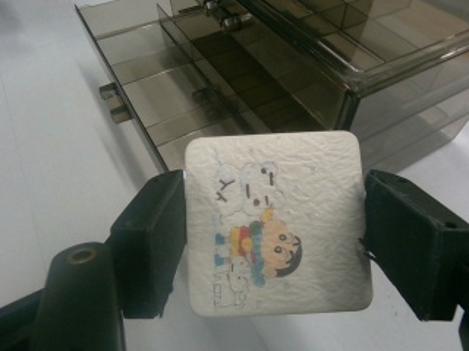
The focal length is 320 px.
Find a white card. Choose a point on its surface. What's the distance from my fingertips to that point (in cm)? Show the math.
Where the fingertips would meet: pixel (272, 193), depth ≈ 11.2 cm
White card: pixel (274, 185), depth ≈ 9.3 cm
Ahead = object depth - fingertip depth = 9.3 - 11.2 = -1.9 cm
Right of the fingertips ≈ -0.1 cm
Down from the fingertips ≈ -0.4 cm
Straight-line distance = √(ahead² + right² + down²) = √((-1.9)² + (-0.1)² + (-0.4)²) = 1.9 cm
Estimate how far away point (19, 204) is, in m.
0.222
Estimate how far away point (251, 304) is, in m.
0.087
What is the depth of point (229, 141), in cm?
9.7
